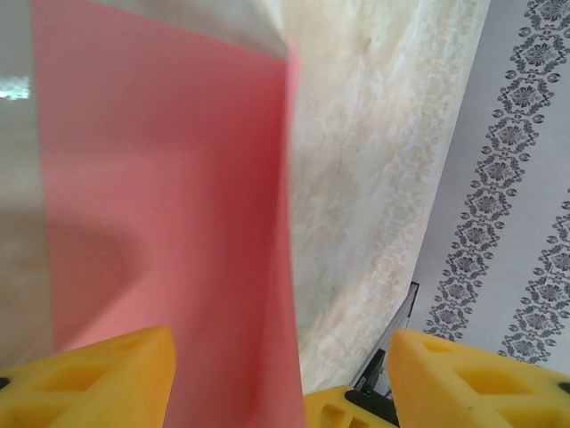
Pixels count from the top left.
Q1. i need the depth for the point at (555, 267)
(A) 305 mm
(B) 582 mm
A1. (B) 582 mm

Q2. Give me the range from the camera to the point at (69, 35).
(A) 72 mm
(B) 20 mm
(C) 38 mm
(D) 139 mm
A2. (A) 72 mm

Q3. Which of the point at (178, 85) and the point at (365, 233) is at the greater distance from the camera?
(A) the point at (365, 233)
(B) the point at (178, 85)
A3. (A) the point at (365, 233)

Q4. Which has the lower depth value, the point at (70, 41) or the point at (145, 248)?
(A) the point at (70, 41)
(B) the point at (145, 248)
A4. (A) the point at (70, 41)

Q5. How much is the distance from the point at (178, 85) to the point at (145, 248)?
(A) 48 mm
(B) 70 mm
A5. (A) 48 mm

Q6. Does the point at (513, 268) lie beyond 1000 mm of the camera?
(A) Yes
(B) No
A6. (B) No

